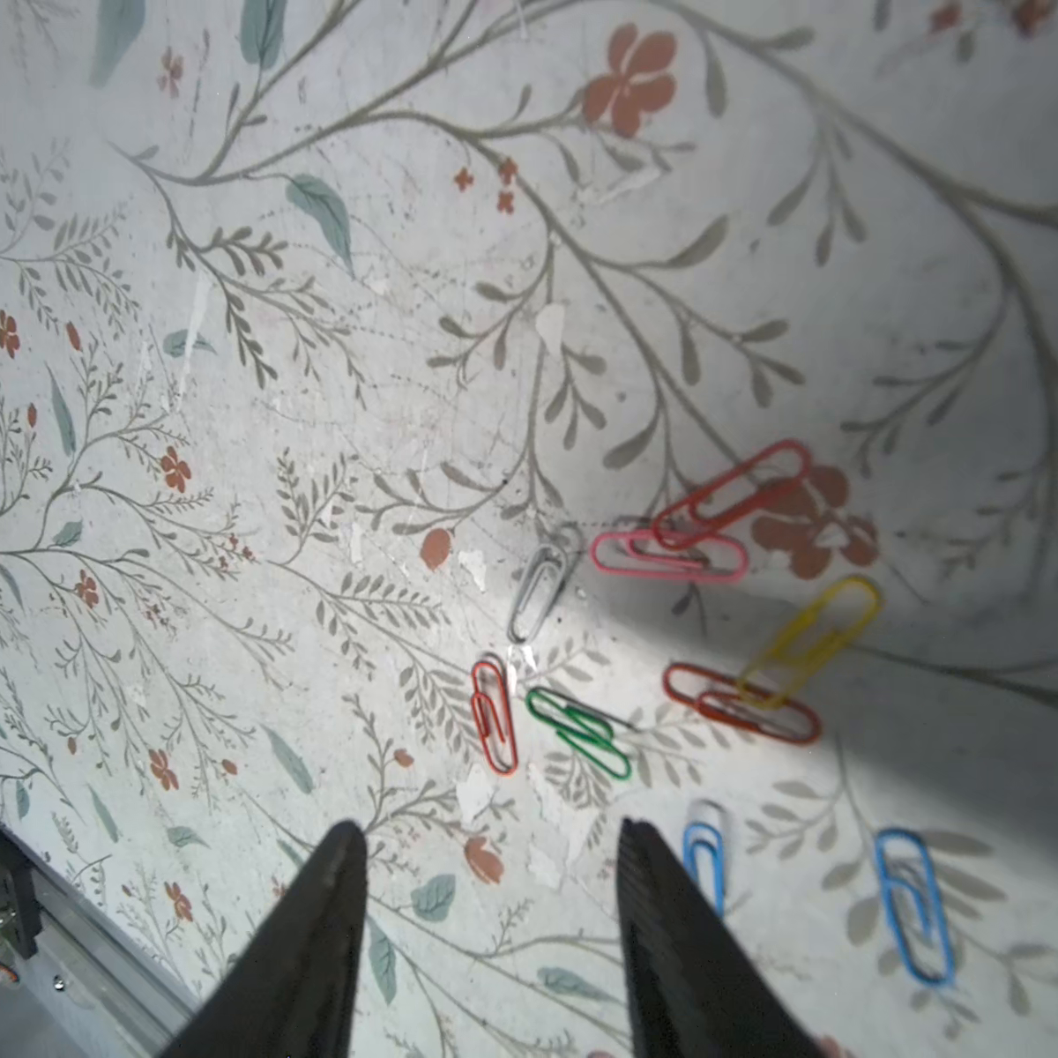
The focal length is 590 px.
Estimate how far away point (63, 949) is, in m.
0.347
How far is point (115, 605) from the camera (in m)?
0.228
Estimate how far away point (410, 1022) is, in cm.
18.8
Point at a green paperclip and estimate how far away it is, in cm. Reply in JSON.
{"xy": [586, 733], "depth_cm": 13.1}
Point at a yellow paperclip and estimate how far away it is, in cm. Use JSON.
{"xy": [798, 663], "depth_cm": 10.5}
